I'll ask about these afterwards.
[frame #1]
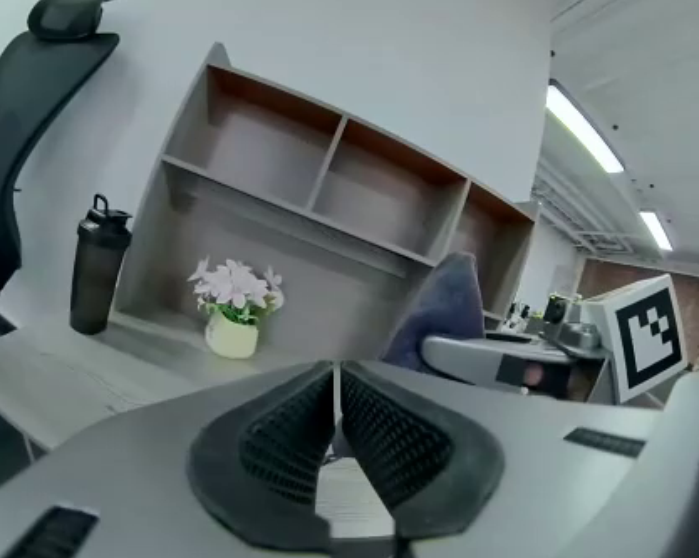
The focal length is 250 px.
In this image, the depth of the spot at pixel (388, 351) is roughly 8 inches.
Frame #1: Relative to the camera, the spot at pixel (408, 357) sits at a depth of 8 inches.
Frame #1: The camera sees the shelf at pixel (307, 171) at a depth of 22 inches.
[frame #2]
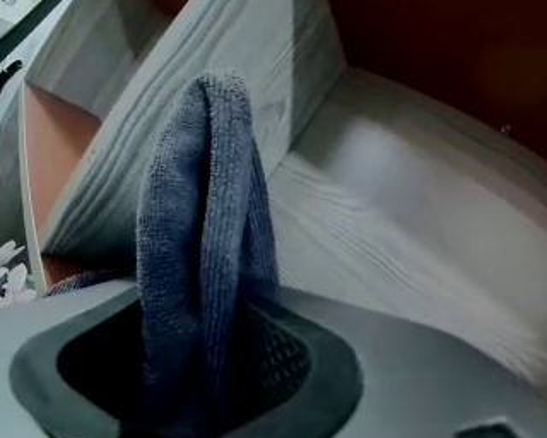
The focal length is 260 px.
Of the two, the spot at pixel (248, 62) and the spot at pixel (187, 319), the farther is the spot at pixel (248, 62).
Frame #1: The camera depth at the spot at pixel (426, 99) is 22 inches.
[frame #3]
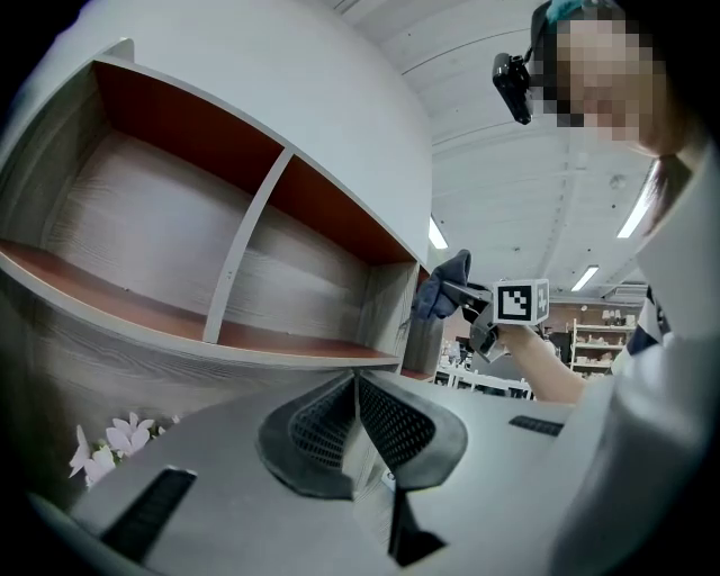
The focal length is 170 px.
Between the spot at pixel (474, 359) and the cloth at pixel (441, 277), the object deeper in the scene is the spot at pixel (474, 359).
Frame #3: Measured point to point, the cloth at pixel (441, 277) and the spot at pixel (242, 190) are 16 inches apart.
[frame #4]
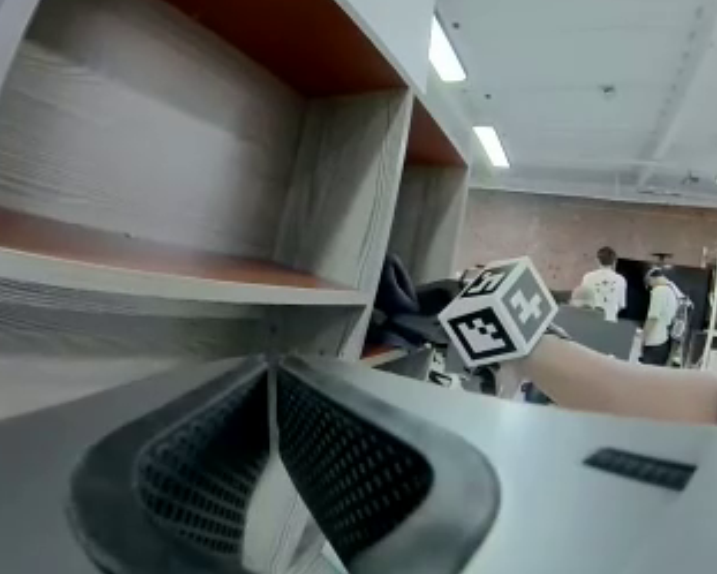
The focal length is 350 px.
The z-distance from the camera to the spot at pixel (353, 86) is 13 inches.
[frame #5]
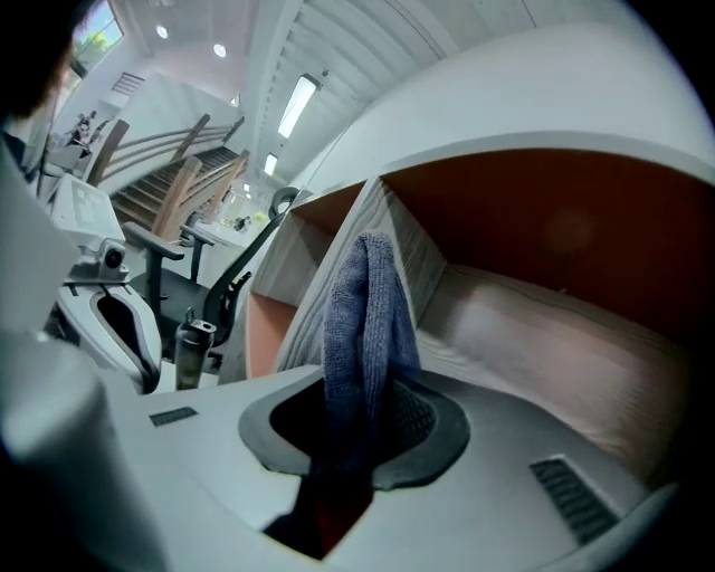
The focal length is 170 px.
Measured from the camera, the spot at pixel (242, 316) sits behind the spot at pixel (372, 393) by 11 inches.
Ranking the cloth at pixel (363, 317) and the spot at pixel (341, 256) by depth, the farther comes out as the spot at pixel (341, 256).
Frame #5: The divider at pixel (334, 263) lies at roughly 4 inches from the camera.
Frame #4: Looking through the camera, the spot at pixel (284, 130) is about 14 inches away.
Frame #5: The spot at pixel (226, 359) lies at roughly 14 inches from the camera.
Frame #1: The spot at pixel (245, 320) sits 20 inches from the camera.
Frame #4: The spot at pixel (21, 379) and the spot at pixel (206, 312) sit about 7 inches from each other.
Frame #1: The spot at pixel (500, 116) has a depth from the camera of 25 inches.
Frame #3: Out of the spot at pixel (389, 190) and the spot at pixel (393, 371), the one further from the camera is the spot at pixel (389, 190).
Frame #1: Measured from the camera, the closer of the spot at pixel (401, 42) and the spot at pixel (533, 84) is the spot at pixel (401, 42).
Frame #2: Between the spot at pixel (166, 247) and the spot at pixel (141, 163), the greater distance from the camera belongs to the spot at pixel (141, 163).
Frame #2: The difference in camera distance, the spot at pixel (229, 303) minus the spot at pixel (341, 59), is -4 inches.
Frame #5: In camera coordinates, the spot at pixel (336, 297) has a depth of 4 inches.
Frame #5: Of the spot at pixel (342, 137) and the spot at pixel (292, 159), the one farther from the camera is the spot at pixel (292, 159).
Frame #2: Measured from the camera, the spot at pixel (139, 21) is 11 inches away.
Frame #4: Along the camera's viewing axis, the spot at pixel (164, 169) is 10 inches out.
